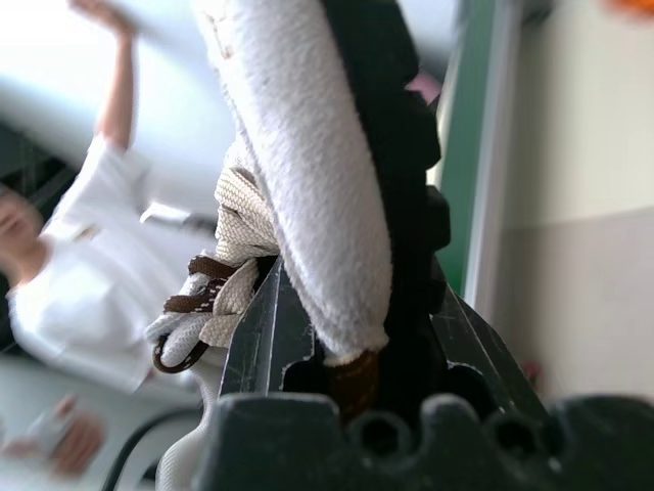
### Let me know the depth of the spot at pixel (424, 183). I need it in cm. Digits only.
8.0

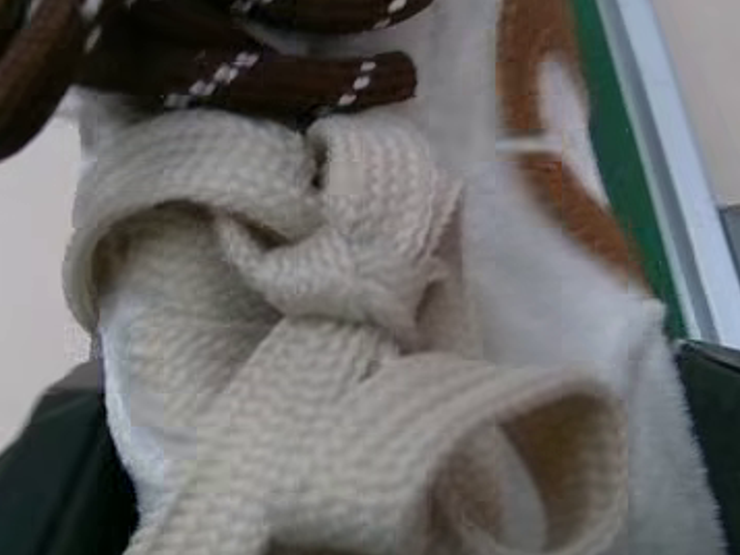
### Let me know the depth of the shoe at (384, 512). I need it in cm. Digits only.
5.5

